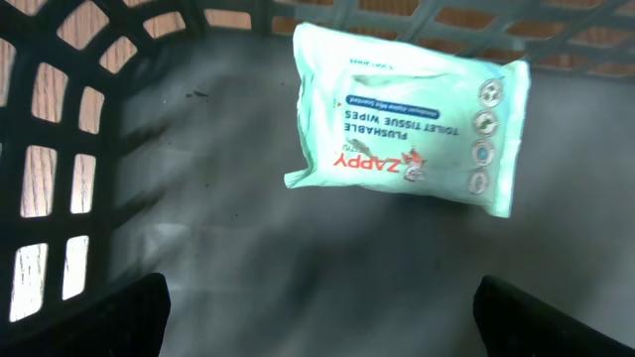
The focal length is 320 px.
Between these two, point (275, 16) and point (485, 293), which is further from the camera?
point (275, 16)

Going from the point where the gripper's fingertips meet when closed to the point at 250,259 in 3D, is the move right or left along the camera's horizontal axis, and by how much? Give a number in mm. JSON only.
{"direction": "left", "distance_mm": 35}

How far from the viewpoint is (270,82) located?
17.5 cm

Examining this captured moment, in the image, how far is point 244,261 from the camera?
0.17m

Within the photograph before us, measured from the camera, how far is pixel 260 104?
0.570ft

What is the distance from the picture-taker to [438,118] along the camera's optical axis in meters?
0.16

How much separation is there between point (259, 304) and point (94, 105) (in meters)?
0.13

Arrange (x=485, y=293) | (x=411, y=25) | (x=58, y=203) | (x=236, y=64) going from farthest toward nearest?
(x=236, y=64), (x=411, y=25), (x=58, y=203), (x=485, y=293)

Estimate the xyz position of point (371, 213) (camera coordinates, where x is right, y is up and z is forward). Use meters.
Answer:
(0.029, -0.019, 0.179)

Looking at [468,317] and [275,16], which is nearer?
[275,16]

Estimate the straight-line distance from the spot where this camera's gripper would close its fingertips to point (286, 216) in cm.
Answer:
8.0

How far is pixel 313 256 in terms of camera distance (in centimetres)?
17.3

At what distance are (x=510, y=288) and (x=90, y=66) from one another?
7.06 inches

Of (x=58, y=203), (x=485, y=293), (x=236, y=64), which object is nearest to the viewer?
(x=485, y=293)

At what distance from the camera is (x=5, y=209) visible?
0.11 meters

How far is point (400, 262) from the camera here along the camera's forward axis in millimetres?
180

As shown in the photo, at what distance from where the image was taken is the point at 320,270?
0.568 feet

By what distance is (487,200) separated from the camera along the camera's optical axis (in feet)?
0.56

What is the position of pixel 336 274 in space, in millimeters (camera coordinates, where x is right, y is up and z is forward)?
(9, -51, 174)

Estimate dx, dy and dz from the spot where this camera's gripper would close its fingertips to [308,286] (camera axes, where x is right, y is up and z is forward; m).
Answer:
(-0.005, -0.023, 0.076)

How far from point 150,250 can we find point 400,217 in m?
0.13

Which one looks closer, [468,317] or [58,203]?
[58,203]

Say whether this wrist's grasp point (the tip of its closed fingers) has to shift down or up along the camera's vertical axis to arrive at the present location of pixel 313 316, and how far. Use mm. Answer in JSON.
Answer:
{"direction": "down", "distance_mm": 40}

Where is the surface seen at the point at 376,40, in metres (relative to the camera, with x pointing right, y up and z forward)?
(0.027, 0.066, 0.152)

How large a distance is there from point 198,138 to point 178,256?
61 millimetres

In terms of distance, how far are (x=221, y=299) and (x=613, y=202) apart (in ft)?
0.80

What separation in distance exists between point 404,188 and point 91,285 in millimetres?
156
